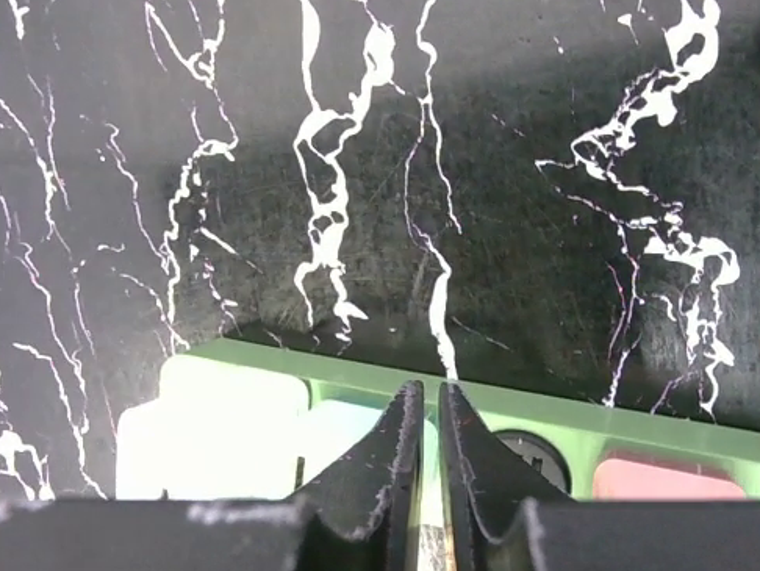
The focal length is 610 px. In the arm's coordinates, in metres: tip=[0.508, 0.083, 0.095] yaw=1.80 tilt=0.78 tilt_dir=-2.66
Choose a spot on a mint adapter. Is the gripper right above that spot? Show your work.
Mint adapter: pixel (211, 429)
Going straight down, the gripper lands at: (486, 343)
Offset right in the image ~ -0.062 m
Offset up in the image ~ -0.012 m
Image right, in the arm's axes = (cos(yaw), sin(yaw)) = (cos(1.80), sin(1.80)) = (-0.227, 0.974)
Image up, in the arm's axes = (-sin(yaw), cos(yaw)) = (-0.974, -0.227)
Move = offset right * image right + offset up * image up = -0.062 * (-0.227, 0.974) + (-0.012) * (-0.974, -0.227) = (0.026, -0.058) m
Target = tip + move = (0.508, 0.083) + (0.026, -0.058) = (0.534, 0.025) m
Distance to move = sqrt(0.026**2 + (-0.058)**2) = 0.064 m
Lined up (within 0.02 m)? 0.064 >= 0.02, so no
